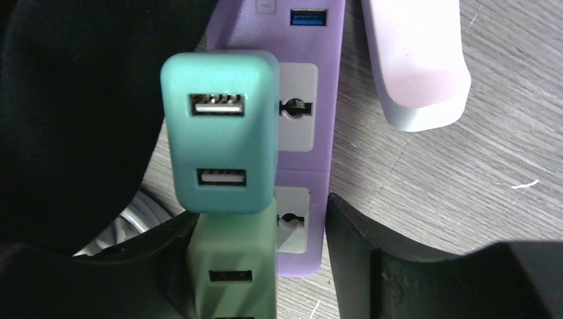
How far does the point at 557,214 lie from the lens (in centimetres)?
14.6

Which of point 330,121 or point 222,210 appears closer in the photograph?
point 222,210

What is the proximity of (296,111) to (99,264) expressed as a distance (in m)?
0.08

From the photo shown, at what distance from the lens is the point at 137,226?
0.16 m

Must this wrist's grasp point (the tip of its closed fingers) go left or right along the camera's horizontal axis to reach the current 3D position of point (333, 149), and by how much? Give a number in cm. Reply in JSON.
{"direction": "right", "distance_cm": 3.1}

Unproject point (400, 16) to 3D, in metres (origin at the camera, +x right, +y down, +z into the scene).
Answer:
(0.043, -0.052, 0.101)

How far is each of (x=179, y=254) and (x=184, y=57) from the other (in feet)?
0.18

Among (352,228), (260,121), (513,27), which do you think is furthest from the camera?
(513,27)

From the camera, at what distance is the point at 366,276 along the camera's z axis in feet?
0.25

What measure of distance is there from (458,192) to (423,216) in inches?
0.83

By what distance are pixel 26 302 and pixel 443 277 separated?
60 millimetres

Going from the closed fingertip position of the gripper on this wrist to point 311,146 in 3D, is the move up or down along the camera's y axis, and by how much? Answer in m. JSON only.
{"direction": "up", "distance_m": 0.024}

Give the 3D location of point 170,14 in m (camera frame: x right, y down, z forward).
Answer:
(-0.029, -0.041, 0.078)

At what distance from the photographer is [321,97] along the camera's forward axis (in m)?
0.10

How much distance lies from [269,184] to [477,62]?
11.2 centimetres

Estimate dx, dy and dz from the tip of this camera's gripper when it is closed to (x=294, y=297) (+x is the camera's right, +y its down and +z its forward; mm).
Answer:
(13, 66, 31)

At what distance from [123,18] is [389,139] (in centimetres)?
11.8

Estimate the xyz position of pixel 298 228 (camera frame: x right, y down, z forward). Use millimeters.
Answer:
(9, 28, 124)

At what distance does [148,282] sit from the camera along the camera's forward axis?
2.54 inches

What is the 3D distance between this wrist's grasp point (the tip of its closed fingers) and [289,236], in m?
0.03

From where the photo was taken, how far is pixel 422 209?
15.1 centimetres

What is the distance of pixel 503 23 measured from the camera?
0.12 m

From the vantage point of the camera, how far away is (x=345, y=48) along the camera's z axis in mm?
127

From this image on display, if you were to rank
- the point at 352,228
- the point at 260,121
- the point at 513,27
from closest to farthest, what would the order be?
the point at 260,121 < the point at 352,228 < the point at 513,27

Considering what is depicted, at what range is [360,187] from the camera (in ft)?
0.49

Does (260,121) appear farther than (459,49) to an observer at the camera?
No

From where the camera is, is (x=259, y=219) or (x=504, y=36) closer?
(x=259, y=219)
